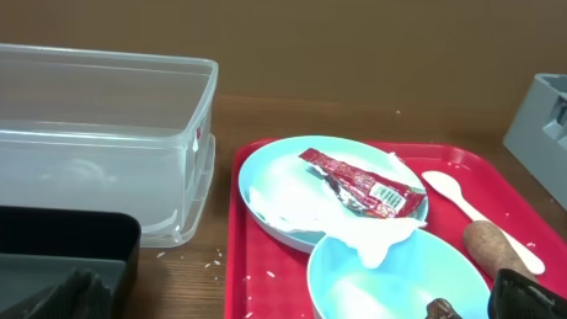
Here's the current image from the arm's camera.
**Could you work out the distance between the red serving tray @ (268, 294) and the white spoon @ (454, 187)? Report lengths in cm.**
24.5 cm

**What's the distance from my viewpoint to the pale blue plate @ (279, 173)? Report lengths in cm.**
42.7 cm

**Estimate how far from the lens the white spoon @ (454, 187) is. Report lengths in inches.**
16.9 in

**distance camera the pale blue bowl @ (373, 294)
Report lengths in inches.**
12.0 in

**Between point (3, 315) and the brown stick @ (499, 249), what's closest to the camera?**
point (3, 315)

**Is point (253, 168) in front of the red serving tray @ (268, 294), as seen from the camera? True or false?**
false

